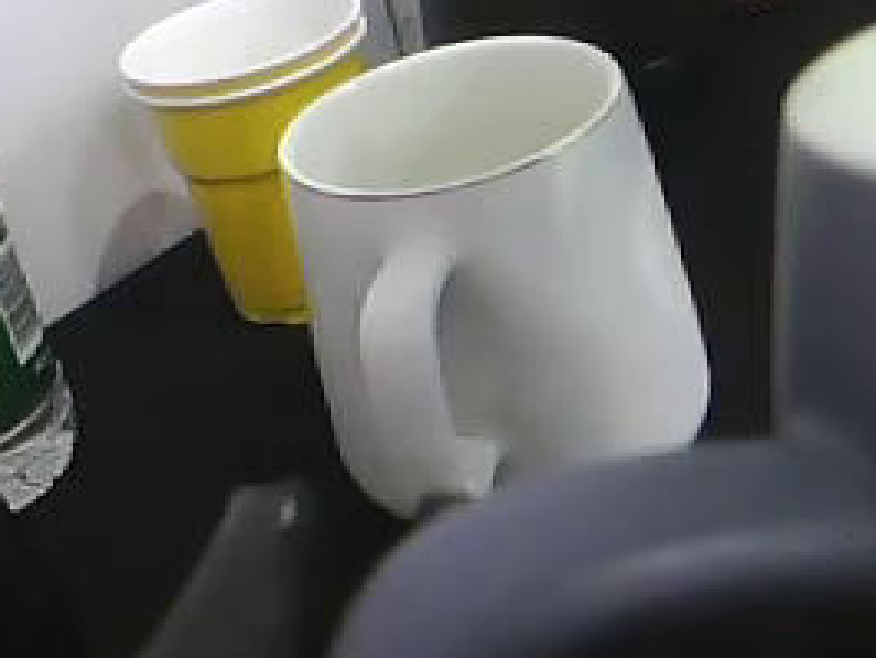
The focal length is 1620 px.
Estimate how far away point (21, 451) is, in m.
0.40
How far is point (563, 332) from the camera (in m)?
0.35
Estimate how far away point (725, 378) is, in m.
0.38
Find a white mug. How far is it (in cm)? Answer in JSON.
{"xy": [504, 325], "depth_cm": 34.4}
